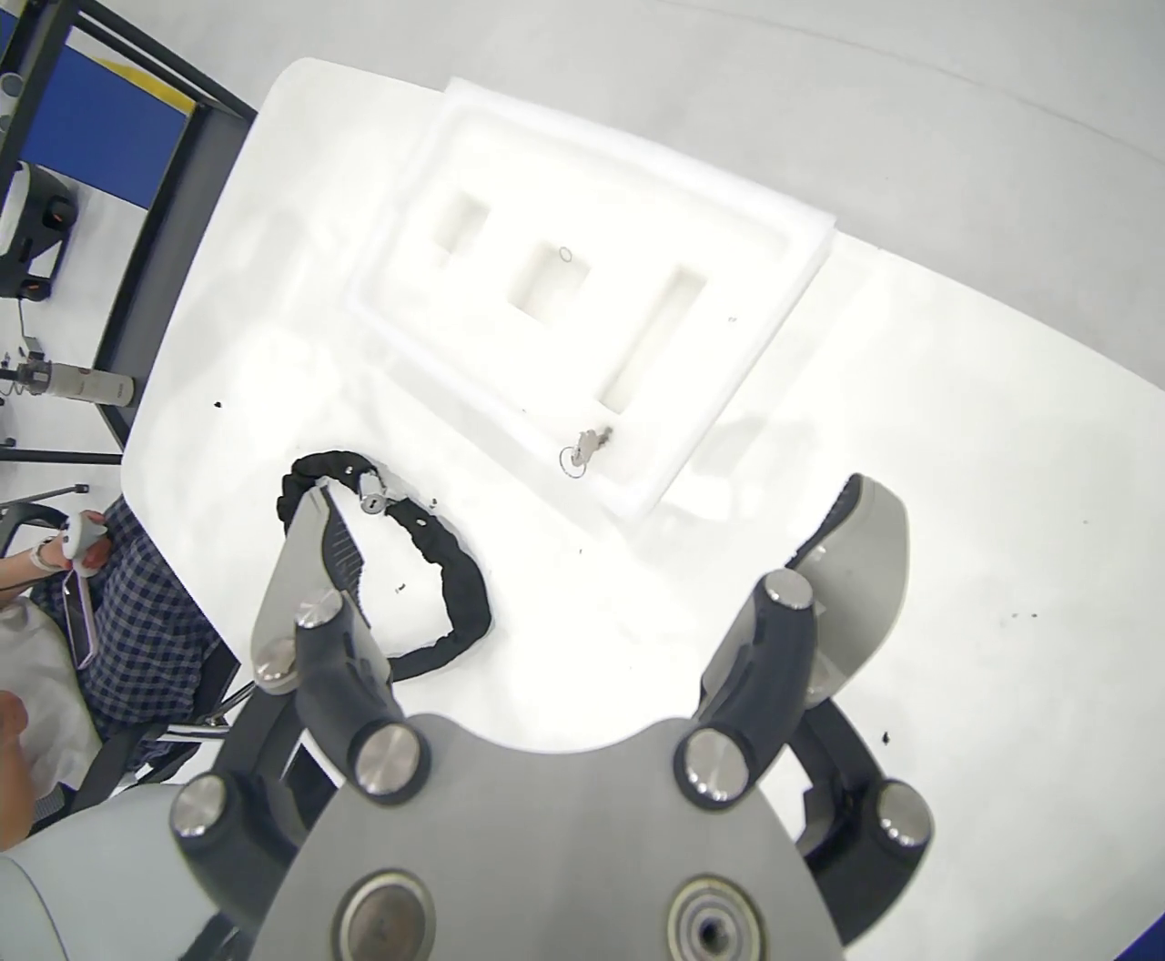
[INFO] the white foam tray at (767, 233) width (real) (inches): 8.3
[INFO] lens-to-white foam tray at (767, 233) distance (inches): 9.6
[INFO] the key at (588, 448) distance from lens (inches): 10.8
